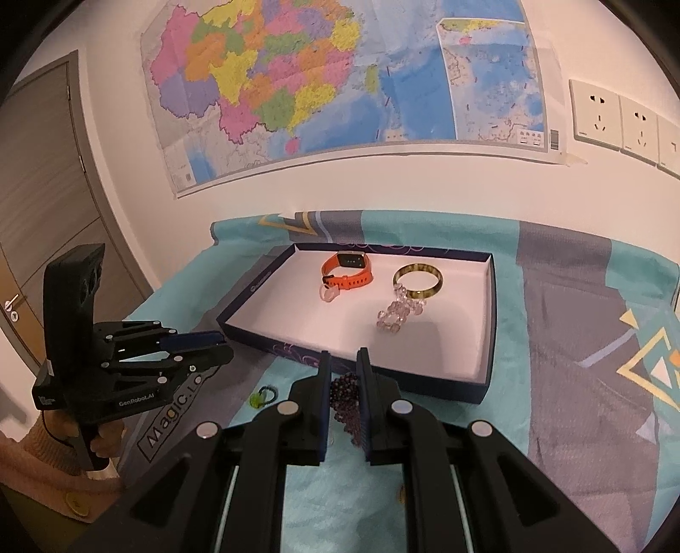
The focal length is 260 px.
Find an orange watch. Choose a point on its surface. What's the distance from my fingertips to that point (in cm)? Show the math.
Where the fingertips would meet: at (343, 366), depth ≈ 12.9 cm
Orange watch: at (350, 260), depth ≈ 36.4 cm
Forward = object depth − fingertip depth = 36.4 − 12.9 = 23.5 cm
Right of the fingertips ≈ 1.2 cm
Down from the fingertips ≈ -8.5 cm
Distance = √(forward² + right² + down²) = √(23.5² + 1.2² + (-8.5)²) = 25.0 cm
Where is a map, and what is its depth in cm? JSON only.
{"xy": [251, 85], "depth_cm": 34.7}
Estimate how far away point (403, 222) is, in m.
0.391
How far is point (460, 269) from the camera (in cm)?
30.9
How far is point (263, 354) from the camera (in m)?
0.279
